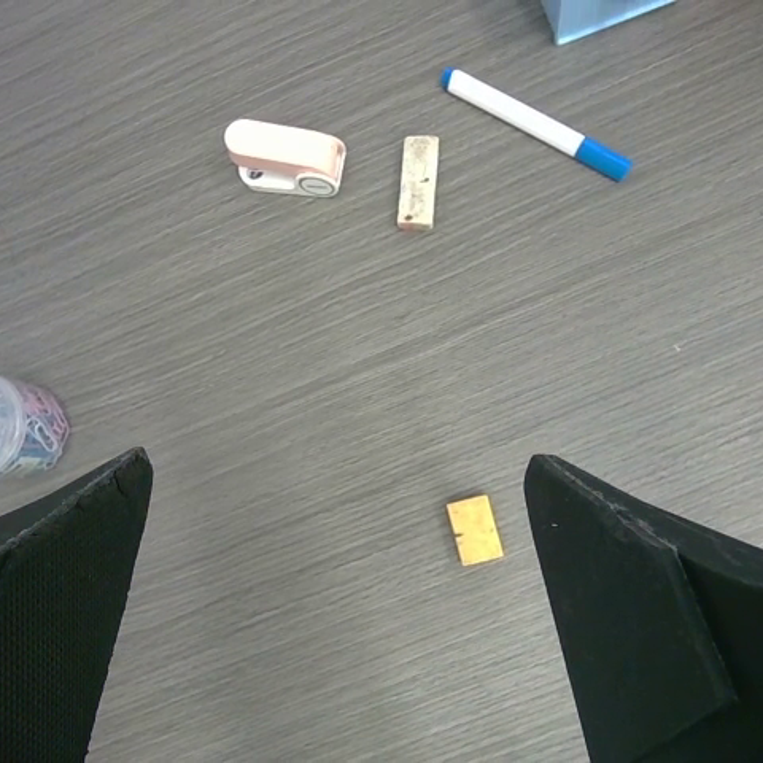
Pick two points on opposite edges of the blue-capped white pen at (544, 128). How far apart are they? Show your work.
Physical size ≈ 12.2 cm
Opposite edges: (442, 74), (627, 172)
Size in pixels = √((627 - 442)² + (172 - 74)²) = 209 px
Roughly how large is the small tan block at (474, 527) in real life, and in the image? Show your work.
Physical size ≈ 3.2 cm
Opposite edges: (467, 500), (483, 562)
Size in pixels = √((483 - 467)² + (562 - 500)²) = 64 px
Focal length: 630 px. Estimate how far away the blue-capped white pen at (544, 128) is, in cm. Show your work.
Distance from the camera = focal length × physical size / size in pixels = 630 × 12.2 / 209 = 36.8 cm
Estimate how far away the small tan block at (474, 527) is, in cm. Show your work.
Distance from the camera = focal length × physical size / size in pixels = 630 × 3.2 / 64 = 31.5 cm
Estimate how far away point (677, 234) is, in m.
0.339
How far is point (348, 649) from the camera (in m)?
0.329
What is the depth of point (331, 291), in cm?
36.4
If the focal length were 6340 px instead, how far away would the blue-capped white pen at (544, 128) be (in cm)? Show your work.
Distance from the camera = focal length × physical size / size in pixels = 6340 × 12.2 / 209 = 370.1 cm
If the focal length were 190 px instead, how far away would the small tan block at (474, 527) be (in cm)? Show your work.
Distance from the camera = focal length × physical size / size in pixels = 190 × 3.2 / 64 = 9.5 cm
